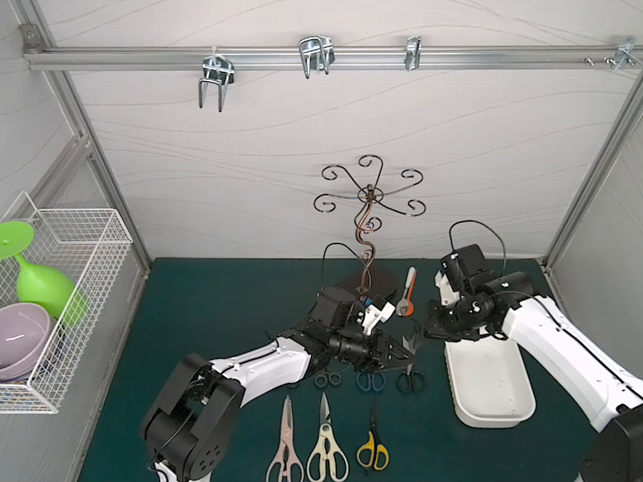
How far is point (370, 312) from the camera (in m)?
0.840
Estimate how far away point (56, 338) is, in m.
0.599
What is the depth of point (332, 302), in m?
0.733
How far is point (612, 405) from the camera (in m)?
0.462
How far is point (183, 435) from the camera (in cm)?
50.1
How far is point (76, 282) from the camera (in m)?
0.653
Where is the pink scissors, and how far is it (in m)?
(289, 465), 0.864 m
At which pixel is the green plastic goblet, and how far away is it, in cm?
(67, 303), 62.7 cm
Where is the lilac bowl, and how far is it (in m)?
(16, 337), 0.646 m
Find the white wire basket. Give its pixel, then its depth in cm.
(17, 327), 62.9 cm
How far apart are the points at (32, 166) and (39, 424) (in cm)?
49.5
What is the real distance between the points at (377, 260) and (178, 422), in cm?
70.5
